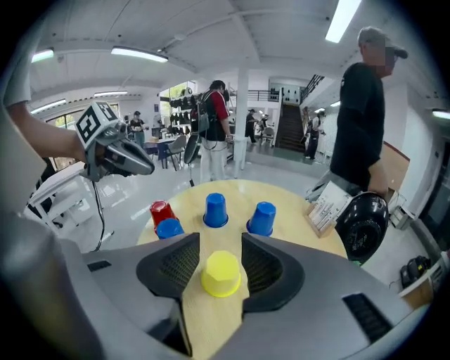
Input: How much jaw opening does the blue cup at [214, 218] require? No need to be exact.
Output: approximately 2 inches
